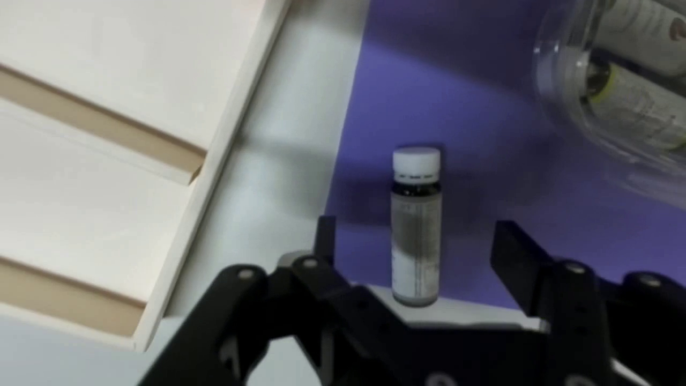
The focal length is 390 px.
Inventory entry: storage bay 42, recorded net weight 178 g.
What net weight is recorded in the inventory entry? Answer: 178 g
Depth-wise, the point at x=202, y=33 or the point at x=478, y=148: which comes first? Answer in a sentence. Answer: When the point at x=202, y=33 and the point at x=478, y=148 are compared by distance to the camera, the closer is the point at x=202, y=33.
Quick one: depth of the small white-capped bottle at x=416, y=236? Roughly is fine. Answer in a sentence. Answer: Seen from the camera, the small white-capped bottle at x=416, y=236 lies at a depth of 197 millimetres.
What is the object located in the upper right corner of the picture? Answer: It is a clear container with labelled bottles inside.
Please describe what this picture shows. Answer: A small bottle with a white cap lies on a purple surface between the black jaws of a gripper, with a pale divided tray to the left and a clear container holding labelled bottles to the upper right.
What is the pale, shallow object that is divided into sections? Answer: A compartmented tray
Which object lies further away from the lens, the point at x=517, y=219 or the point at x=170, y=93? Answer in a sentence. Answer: From the camera's viewpoint, the farther of the point at x=517, y=219 and the point at x=170, y=93 is the point at x=517, y=219.
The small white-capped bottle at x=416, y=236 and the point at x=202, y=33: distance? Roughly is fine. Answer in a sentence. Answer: The small white-capped bottle at x=416, y=236 and the point at x=202, y=33 sit about 137 millimetres from each other.
